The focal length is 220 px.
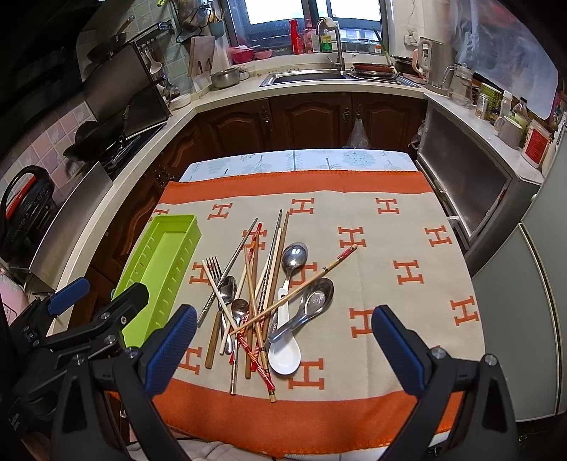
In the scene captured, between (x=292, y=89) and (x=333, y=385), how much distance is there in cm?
98.6

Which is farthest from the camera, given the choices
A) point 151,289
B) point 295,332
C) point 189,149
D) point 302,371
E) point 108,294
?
point 189,149

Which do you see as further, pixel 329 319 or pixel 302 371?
pixel 329 319

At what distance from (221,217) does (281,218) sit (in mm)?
127

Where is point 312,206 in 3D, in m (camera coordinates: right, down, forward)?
(0.055, -0.072, 0.418)

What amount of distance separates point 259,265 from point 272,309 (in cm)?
9.0

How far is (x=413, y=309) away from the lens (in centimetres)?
27.0

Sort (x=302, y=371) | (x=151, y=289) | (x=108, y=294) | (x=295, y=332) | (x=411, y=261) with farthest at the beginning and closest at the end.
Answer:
(x=108, y=294) → (x=151, y=289) → (x=411, y=261) → (x=295, y=332) → (x=302, y=371)

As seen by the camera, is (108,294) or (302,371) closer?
(302,371)

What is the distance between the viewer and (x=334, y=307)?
0.294 m

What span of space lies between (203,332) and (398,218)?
1.302ft

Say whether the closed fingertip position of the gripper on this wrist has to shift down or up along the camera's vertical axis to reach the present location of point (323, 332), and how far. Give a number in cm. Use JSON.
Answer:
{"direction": "down", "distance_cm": 8.4}

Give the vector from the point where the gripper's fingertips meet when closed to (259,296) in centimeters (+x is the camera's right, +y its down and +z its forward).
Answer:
(-3.8, 4.3, 19.2)

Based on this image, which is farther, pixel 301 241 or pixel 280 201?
pixel 280 201

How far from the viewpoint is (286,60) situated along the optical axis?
1.016 m

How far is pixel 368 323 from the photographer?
0.270 meters

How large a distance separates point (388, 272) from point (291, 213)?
0.686ft

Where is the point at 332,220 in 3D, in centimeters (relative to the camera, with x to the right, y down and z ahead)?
(9.0, -4.4, 39.2)

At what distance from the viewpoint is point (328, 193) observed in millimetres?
436

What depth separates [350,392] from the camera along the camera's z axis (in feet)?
0.716

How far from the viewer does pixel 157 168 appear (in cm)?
62.4

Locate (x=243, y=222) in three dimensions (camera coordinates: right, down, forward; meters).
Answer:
(-0.079, -0.042, 0.419)

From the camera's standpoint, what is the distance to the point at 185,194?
507 mm

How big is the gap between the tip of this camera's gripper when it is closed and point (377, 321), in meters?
0.056

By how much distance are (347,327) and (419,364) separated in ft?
0.745

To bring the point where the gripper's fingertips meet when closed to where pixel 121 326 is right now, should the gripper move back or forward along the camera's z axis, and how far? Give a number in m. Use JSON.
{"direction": "back", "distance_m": 0.033}

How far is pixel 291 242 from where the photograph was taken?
1.226 ft
